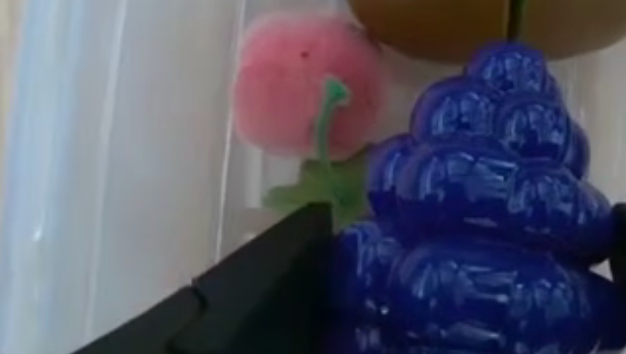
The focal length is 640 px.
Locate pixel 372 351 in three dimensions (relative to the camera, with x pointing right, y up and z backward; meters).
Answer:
(0.008, -0.024, -0.089)

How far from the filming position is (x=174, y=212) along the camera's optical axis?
0.152m

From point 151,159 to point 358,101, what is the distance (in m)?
0.053

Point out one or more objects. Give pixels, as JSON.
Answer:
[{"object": "small clear plastic rectangular container", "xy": [83, 62]}]

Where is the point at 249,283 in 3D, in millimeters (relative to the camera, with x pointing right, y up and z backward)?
(-7, -12, -79)

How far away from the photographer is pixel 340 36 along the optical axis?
0.125m

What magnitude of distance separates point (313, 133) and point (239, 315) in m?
0.060

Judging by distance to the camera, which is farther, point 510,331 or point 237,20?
point 237,20

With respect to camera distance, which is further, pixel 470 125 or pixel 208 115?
pixel 208 115

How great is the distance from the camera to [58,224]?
0.154 meters

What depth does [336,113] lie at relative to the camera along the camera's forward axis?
125mm

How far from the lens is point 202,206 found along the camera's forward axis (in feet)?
0.498

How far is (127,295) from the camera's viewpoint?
0.153 meters

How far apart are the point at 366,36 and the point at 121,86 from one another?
5.9 cm

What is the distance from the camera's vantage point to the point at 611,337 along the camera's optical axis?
86mm

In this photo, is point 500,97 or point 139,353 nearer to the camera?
point 139,353

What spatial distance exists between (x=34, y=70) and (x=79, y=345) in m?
0.062

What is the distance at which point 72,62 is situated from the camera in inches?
6.02
